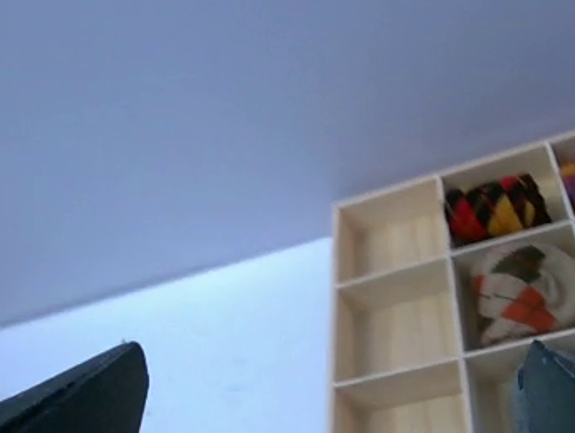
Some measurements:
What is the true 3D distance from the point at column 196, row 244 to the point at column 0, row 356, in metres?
About 0.315 metres.
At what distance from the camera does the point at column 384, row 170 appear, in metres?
About 0.660 metres.
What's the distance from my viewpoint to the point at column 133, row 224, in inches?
About 29.2 inches.
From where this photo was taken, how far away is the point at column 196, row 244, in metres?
About 0.756 metres.
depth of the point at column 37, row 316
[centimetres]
About 87.7 centimetres.
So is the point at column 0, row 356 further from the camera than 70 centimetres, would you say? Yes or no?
Yes.
